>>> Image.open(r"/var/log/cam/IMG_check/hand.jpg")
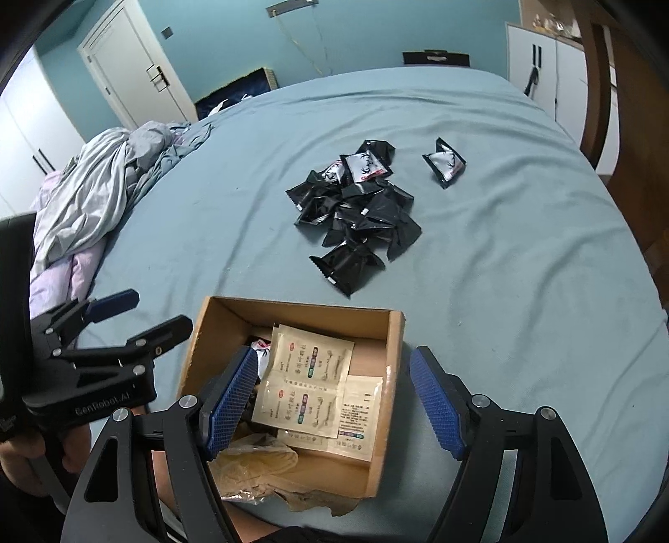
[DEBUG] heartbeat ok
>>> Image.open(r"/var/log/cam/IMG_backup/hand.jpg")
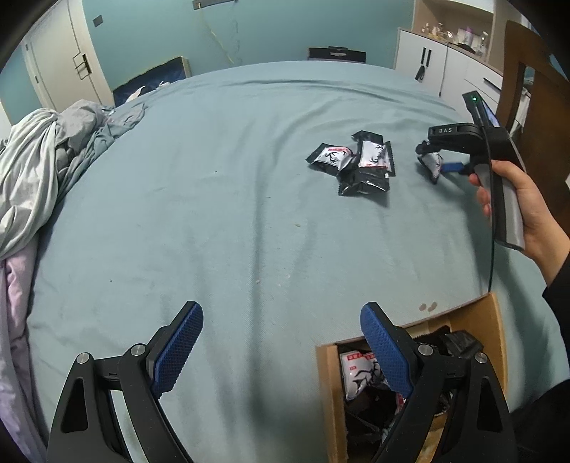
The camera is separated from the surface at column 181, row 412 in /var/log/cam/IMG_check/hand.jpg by 6.6cm.
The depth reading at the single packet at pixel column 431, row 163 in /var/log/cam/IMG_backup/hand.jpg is 27.8cm.
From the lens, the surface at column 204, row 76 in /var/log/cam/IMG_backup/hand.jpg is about 61.6cm away.
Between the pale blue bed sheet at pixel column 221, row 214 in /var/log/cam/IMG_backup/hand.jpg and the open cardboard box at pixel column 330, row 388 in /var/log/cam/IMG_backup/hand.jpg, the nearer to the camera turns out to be the open cardboard box.
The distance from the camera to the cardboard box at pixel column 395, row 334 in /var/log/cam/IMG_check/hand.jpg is 16.2cm.
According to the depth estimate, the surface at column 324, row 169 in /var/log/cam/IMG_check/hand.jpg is 38.7cm from the camera.
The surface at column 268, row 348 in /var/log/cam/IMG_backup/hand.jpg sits 19.3cm from the camera.
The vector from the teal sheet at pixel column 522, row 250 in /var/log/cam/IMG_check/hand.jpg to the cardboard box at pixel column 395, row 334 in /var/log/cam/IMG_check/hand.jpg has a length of 20.0cm.
